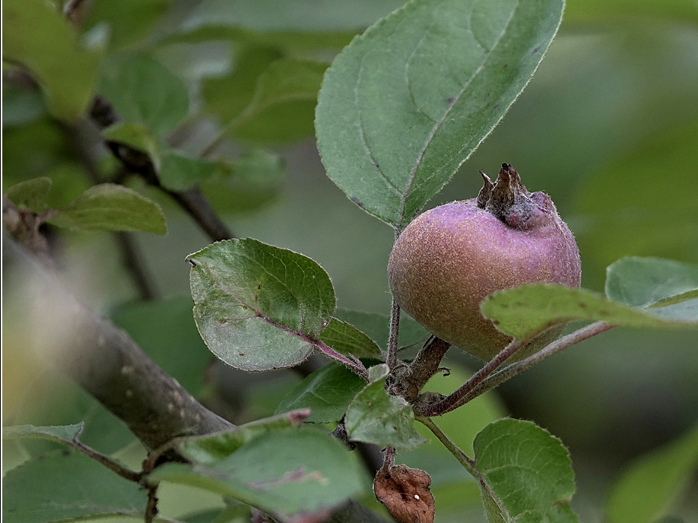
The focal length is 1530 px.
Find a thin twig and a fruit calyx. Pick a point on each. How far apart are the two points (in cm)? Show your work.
Thin twig: at (512, 370), depth ≈ 23.5 cm
Fruit calyx: at (512, 200), depth ≈ 23.6 cm
Difference across the image ≈ 2.6 cm
Depth difference = 23.6 - 23.5 = 0.1 cm
Distance = sqrt(difference across the image^2 + depth difference^2) = sqrt(2.6^2 + 0.1^2) = 2.6 cm
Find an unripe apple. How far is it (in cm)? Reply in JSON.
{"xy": [480, 260], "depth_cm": 23.0}
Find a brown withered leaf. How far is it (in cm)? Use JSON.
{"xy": [405, 495], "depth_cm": 23.7}
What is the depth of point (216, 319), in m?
0.235
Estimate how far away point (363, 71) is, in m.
0.259
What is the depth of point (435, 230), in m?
0.232
